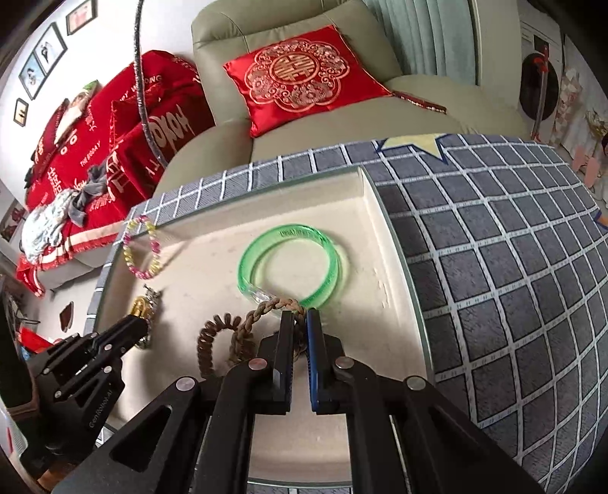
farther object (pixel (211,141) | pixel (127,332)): Pixel (211,141).
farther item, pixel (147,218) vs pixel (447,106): Pixel (447,106).
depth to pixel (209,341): 14.8 cm.
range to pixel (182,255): 22.7 cm.
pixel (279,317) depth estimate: 15.8 cm.
